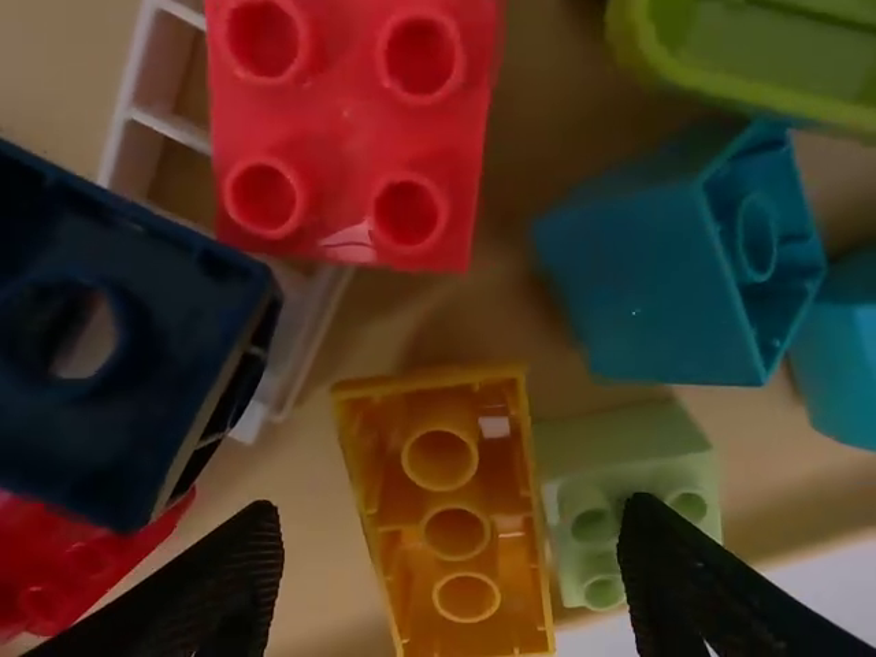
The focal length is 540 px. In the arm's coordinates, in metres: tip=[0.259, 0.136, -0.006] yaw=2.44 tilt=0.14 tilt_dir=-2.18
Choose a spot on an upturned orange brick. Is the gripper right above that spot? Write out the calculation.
Upturned orange brick: pixel (455, 533)
Where the gripper would land: (452, 527)
Error right in the image ≈ 0.001 m
Error up in the image ≈ 0.003 m
Image right, in the arm's axes = (cos(yaw), sin(yaw)) = (cos(2.44), sin(2.44)) = (-0.764, 0.645)
Image up, in the arm's axes = (-sin(yaw), cos(yaw)) = (-0.645, -0.764)
Move = error right × image right + error up × image up = 0.001 × (-0.764, 0.645) + 0.003 × (-0.645, -0.764) = (-0.003, -0.002) m
Target = tip + move = (0.259, 0.136) + (-0.003, -0.002) = (0.256, 0.134) m
Length of the move = √((-0.003)² + (-0.002)²) = 0.004 m
Lined up (within 0.02 m)? 0.004 < 0.02, so yes
